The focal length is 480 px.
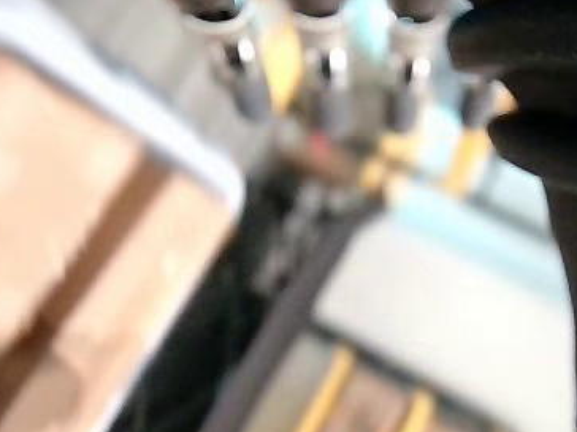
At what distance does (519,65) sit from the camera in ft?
0.20

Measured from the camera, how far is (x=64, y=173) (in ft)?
0.99

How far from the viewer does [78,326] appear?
40.4 cm

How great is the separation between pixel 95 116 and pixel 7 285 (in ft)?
0.38

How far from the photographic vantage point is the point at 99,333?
1.422 ft

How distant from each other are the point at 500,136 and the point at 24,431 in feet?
1.50

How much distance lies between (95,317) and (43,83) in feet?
0.70

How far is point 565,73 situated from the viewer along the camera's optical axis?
5.7 centimetres

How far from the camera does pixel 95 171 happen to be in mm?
323

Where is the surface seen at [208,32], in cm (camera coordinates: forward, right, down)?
(12.2, -1.9, -4.5)

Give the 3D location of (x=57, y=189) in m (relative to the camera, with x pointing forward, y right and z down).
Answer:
(0.304, -0.134, -0.016)

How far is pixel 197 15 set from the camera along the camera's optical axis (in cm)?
11.6

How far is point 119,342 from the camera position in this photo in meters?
0.47

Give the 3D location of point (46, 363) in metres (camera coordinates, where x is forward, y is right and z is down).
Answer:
(0.395, -0.184, 0.114)

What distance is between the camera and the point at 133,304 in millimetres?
458
